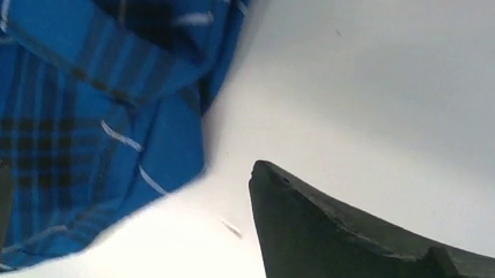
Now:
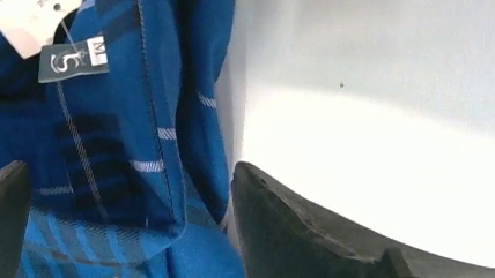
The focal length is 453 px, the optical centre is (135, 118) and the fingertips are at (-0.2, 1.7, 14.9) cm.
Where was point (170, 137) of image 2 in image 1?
out of view
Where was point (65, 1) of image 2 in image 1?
out of view
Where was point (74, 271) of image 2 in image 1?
[73, 102]
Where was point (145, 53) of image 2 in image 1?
out of view
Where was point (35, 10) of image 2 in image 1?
out of view
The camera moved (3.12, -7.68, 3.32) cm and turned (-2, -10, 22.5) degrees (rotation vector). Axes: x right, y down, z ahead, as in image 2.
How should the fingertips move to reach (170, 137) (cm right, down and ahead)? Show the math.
In image 1: out of view, so can't triangulate
Depth by eye ≈ 14.7 cm
Right of the camera = (x - centre x) · depth / focal length = (170 - 135) · 14.7 / 453 = 1.1 cm
Down from the camera = (y - centre y) · depth / focal length = (137 - 118) · 14.7 / 453 = 0.6 cm
From the fingertips = (right, down, depth) - fingertips = (1.1, 0.6, 14.7) - (-0.2, 1.7, 14.9) = (1.3, -1.1, -0.2) cm
Is that point where the fingertips would close? maybe
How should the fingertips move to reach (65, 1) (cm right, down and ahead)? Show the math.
In image 1: out of view, so can't triangulate
Depth by eye ≈ 18.4 cm
Right of the camera = (x - centre x) · depth / focal length = (65 - 135) · 18.4 / 453 = -2.8 cm
Down from the camera = (y - centre y) · depth / focal length = (1 - 118) · 18.4 / 453 = -4.8 cm
From the fingertips = (right, down, depth) - fingertips = (-2.8, -4.8, 18.4) - (-0.2, 1.7, 14.9) = (-2.6, -6.5, 3.5) cm
Is that point where the fingertips would close? no
